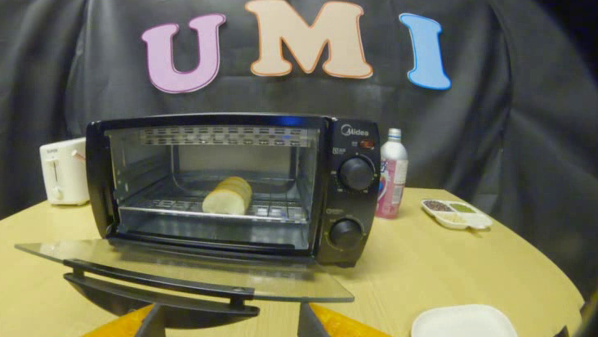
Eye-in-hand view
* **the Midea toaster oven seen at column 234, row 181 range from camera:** 338 millimetres
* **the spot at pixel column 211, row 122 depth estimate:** 268 millimetres
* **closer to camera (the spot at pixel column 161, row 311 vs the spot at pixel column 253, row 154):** the spot at pixel column 161, row 311
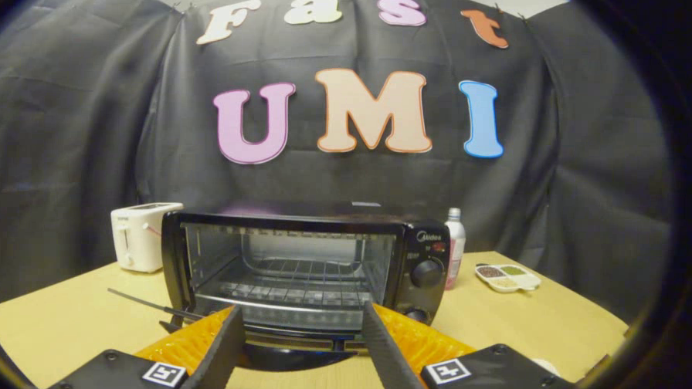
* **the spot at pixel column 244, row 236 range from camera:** 436 millimetres
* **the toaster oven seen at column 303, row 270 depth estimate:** 452 millimetres
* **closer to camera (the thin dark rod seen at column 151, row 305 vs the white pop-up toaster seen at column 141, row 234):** the thin dark rod
